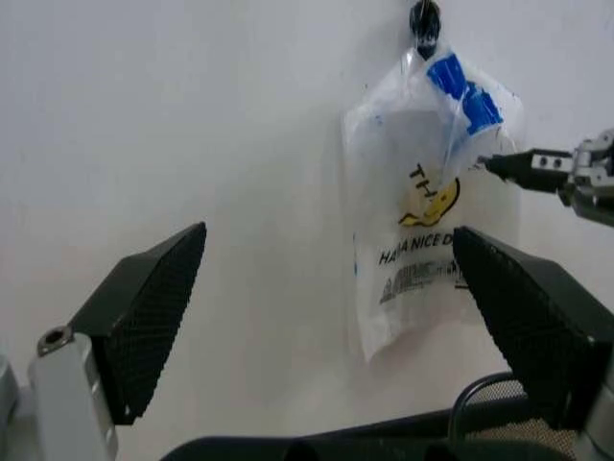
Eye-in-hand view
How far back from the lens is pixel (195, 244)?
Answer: It's roughly 4.3 inches from the lens.
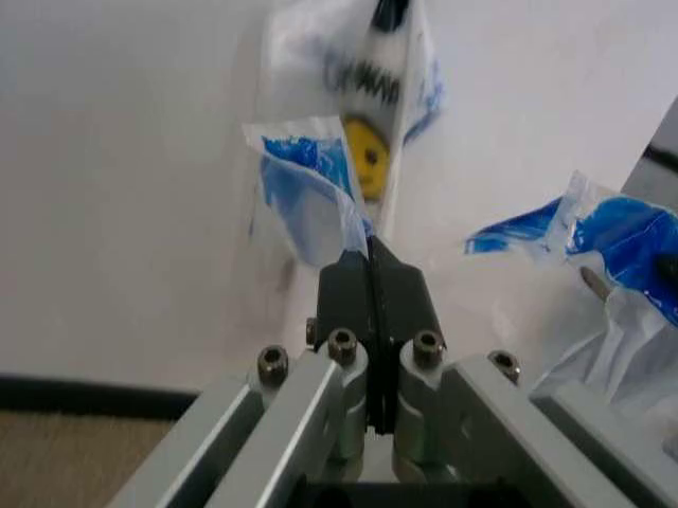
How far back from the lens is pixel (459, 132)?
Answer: It's roughly 19.6 inches from the lens.
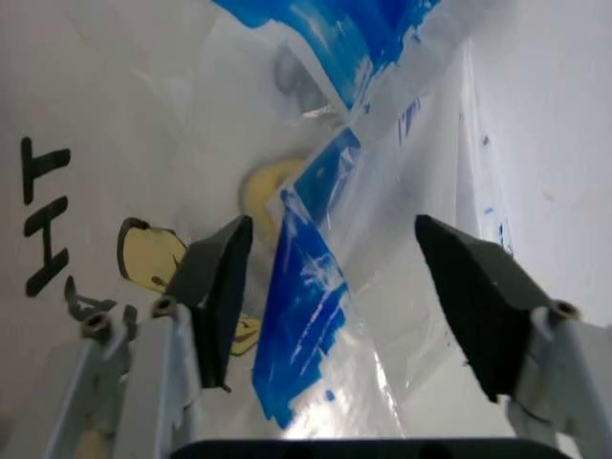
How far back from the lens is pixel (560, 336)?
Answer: It's roughly 3.0 inches from the lens.
